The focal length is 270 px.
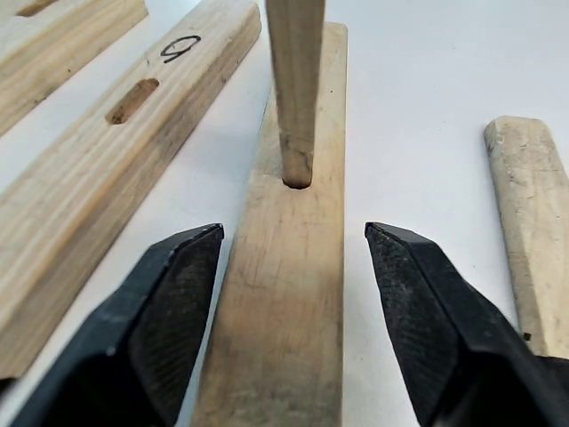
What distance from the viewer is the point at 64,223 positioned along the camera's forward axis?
9.6 cm

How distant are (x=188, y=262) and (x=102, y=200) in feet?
0.19

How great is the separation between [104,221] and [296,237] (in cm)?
7.8

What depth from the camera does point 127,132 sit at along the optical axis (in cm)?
12.0

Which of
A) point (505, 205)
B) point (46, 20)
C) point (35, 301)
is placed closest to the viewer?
point (35, 301)

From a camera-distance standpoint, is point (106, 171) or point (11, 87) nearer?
point (106, 171)

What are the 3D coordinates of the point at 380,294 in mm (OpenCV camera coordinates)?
(31, 25, 93)

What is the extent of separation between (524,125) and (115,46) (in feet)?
0.86

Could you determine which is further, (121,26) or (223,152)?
(121,26)

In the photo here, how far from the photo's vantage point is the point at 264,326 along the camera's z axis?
0.08 m

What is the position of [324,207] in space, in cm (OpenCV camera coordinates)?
(1.2, -0.5, 9.9)

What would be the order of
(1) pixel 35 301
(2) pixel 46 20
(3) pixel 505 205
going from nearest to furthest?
(1) pixel 35 301
(3) pixel 505 205
(2) pixel 46 20

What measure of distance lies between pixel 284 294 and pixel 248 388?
27 mm

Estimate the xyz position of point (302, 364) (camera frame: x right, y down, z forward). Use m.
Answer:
(0.003, 0.041, 0.076)

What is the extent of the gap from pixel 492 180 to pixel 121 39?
25.7cm

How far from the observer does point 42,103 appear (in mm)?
162

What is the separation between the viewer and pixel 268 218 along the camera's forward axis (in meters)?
0.10

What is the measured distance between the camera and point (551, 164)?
0.12 metres

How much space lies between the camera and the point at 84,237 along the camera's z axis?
0.330 feet

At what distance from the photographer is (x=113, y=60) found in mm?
183

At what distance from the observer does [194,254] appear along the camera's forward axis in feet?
0.26

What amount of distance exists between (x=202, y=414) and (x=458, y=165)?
148 mm

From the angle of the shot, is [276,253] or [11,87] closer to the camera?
[276,253]
